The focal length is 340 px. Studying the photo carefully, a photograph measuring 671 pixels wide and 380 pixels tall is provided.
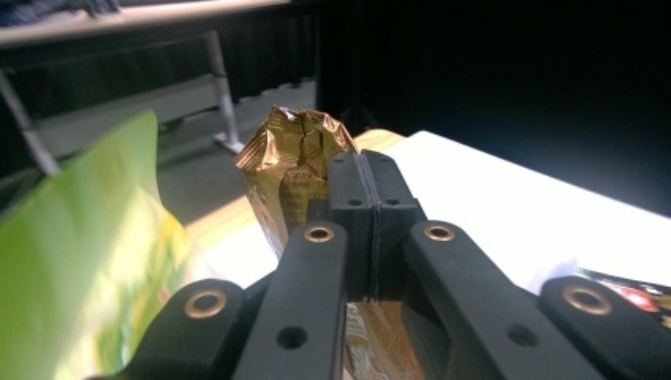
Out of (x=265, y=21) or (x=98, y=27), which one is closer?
(x=98, y=27)

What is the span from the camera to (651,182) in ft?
2.638

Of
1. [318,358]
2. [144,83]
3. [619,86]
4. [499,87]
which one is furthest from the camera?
[144,83]

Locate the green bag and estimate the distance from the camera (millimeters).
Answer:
[87, 254], 94 millimeters

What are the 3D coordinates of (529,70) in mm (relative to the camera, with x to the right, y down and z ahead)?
(530, -329, 934)

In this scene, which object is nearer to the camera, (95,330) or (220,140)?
(95,330)

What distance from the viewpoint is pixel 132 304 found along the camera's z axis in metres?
0.104

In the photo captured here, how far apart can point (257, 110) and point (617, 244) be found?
6.870 ft

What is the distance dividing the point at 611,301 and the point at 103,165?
13.2 centimetres

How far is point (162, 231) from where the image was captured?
137mm

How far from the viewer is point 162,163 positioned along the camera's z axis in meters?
1.681

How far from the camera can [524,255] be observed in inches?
13.29

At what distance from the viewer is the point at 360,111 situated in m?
1.475

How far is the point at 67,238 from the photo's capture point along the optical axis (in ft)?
0.285

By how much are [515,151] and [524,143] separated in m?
0.039

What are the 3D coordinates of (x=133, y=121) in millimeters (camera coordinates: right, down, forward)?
(-75, -26, 127)

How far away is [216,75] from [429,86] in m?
0.950

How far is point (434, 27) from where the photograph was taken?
111.2 centimetres
